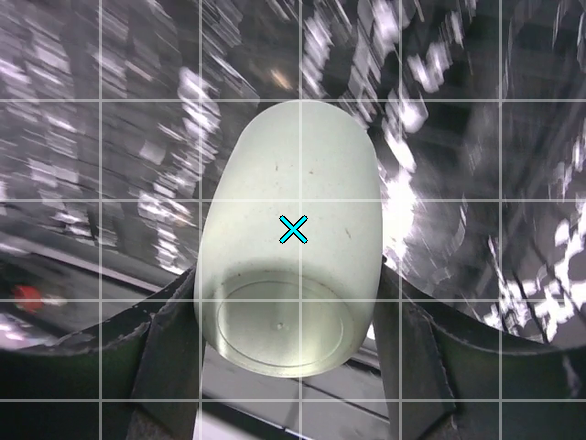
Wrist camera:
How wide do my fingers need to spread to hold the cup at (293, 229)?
5.9 centimeters.
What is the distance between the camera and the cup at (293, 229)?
10.3 centimeters.
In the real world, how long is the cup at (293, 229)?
10.8 centimeters.
